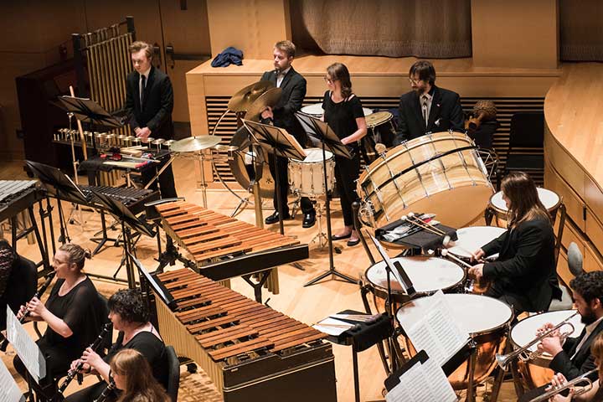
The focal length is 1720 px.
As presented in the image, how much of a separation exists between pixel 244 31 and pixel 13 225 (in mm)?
4223

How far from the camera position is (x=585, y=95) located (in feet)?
43.6

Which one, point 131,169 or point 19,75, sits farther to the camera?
point 19,75

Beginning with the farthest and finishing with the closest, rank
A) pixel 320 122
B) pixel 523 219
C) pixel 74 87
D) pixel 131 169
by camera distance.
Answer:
pixel 74 87
pixel 131 169
pixel 320 122
pixel 523 219

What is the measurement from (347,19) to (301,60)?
0.65 meters

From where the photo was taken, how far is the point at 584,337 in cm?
722

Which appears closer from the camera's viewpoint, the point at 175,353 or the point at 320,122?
the point at 175,353

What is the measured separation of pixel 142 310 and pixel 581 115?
5.31 meters

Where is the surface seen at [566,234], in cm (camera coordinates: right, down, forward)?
(174, 22, 1128)

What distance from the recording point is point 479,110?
13.7 m

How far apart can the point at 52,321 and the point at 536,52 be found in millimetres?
6333

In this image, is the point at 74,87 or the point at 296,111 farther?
the point at 74,87

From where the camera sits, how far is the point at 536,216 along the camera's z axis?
8.72 m

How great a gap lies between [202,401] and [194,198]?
577cm

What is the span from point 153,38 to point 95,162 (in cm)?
547

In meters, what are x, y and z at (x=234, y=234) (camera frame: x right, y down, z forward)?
(-0.40, 0.20, 10.26)

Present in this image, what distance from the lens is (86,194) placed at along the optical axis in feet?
36.6

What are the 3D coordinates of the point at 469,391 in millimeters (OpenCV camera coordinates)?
(742, 842, 7601)

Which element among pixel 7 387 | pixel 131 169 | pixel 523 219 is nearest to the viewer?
pixel 7 387

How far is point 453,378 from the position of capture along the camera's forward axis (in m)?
7.69

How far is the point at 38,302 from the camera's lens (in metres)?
8.92

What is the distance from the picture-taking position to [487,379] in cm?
872

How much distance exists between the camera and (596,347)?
640 centimetres
